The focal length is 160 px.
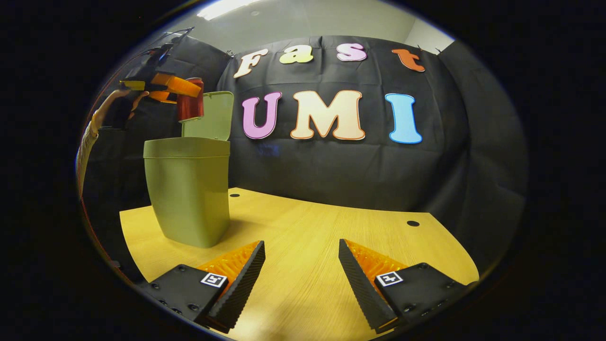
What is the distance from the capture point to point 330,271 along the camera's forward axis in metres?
0.237

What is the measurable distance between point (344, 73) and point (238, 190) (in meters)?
0.970

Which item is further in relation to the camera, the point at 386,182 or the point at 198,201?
the point at 386,182

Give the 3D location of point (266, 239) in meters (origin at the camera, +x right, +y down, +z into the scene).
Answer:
(-0.096, 0.191, 0.350)

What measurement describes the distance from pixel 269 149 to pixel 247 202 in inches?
13.46

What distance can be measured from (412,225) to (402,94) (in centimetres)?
66.1

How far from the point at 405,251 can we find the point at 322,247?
0.224 metres

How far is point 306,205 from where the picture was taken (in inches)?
25.36

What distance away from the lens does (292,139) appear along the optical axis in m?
0.732

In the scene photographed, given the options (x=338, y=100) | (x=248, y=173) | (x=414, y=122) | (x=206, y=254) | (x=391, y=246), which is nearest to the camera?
(x=206, y=254)

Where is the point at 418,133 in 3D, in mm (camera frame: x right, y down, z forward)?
(514, -211, 499)

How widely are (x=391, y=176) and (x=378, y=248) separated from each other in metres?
0.389

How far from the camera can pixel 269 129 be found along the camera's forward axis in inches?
30.60

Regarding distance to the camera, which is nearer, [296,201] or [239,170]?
[296,201]

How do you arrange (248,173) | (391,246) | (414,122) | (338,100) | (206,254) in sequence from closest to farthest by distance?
(206,254), (391,246), (414,122), (338,100), (248,173)

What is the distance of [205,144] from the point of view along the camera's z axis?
0.784 ft

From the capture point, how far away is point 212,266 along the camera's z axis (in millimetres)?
77

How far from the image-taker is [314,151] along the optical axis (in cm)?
69.7

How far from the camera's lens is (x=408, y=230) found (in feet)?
1.209

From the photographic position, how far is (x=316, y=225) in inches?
17.89

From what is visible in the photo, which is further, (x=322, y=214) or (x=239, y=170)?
(x=239, y=170)

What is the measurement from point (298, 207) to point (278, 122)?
504 mm

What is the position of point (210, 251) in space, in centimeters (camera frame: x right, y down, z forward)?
(-21.6, 19.9, 25.3)
